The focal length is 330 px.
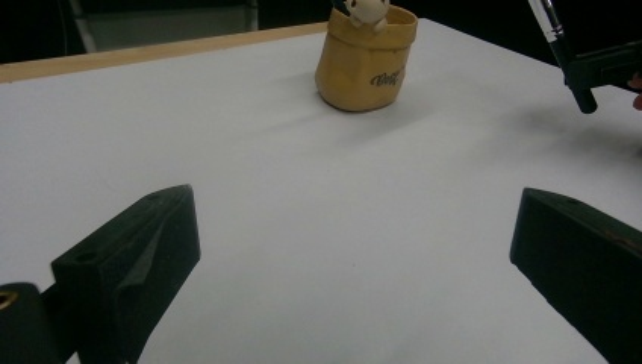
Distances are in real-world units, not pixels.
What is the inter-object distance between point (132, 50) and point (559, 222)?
47.5 cm

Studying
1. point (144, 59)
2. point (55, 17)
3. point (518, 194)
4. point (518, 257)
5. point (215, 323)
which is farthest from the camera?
point (55, 17)

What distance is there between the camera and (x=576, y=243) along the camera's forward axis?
0.235ft

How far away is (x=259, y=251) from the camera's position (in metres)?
0.18

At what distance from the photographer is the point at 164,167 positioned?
22.2cm

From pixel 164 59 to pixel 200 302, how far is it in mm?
292

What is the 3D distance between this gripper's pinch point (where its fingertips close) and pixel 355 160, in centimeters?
14.2

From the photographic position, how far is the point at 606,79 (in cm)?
25.7

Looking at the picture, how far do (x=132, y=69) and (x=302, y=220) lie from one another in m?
0.26

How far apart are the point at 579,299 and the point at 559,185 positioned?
0.742ft

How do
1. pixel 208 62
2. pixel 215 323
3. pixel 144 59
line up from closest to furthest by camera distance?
pixel 215 323
pixel 208 62
pixel 144 59

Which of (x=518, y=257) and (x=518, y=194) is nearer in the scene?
(x=518, y=257)

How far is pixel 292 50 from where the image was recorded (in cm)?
40.8

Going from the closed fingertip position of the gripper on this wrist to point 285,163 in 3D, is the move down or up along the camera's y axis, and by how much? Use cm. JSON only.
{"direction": "up", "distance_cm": 2.0}

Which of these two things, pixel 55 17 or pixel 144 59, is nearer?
pixel 144 59

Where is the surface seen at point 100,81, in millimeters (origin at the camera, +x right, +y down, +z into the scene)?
(-202, -93, 300)

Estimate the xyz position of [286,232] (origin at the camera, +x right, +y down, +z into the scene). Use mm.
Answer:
(-19, 30, 192)

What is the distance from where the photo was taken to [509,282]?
0.18 metres

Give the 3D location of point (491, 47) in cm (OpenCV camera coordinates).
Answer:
(26.1, -20.4, 49.7)

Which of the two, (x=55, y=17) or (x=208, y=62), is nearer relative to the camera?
(x=208, y=62)

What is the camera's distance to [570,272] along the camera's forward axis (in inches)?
2.88

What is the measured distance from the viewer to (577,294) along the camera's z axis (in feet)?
0.23

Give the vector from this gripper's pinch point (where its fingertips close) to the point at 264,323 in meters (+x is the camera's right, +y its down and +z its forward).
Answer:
(-0.036, 0.058, 0.038)

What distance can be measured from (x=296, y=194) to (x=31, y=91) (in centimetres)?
24.9

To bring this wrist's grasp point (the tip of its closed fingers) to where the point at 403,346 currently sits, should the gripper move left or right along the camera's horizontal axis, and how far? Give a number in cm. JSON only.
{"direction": "right", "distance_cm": 2.8}

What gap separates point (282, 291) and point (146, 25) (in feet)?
5.49

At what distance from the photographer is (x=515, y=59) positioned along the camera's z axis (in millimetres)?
468
